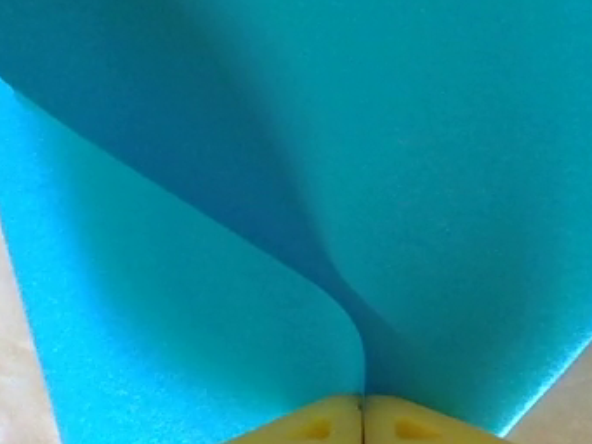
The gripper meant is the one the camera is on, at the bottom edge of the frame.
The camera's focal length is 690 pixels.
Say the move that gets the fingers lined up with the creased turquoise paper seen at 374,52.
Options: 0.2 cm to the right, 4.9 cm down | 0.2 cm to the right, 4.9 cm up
0.2 cm to the right, 4.9 cm up
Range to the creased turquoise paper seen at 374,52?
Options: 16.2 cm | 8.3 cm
8.3 cm
